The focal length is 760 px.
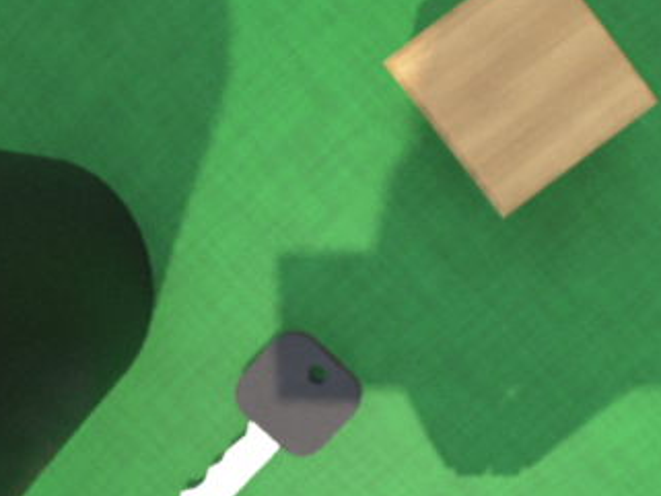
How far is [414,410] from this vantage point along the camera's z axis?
0.15m

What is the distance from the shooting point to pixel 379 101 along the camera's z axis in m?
0.14

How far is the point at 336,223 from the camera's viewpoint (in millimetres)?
147

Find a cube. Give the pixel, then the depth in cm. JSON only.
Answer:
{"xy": [522, 81], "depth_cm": 10.9}

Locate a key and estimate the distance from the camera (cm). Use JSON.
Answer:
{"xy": [279, 416], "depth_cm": 15.1}

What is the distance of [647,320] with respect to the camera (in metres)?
0.14

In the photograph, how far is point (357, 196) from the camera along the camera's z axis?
14.6 cm
